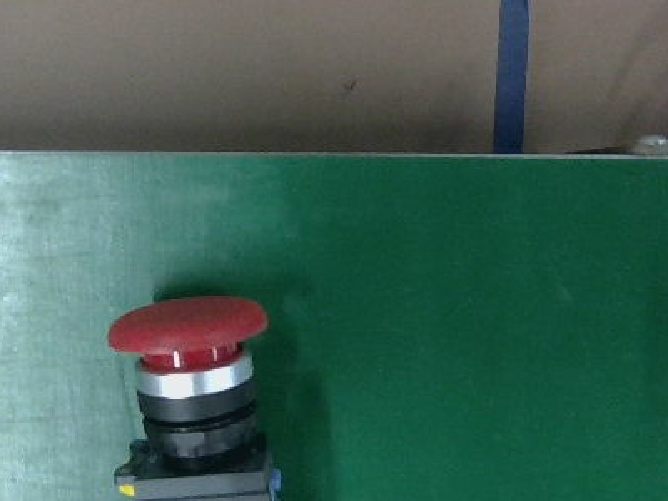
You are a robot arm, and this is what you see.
Input: What's the biggest dimension of the red button (inches)? Leave out the unit.
Output: 1.5
Input: Could you estimate how far the red button is from the camera (inches)? Leave out the unit.
Output: 7.1
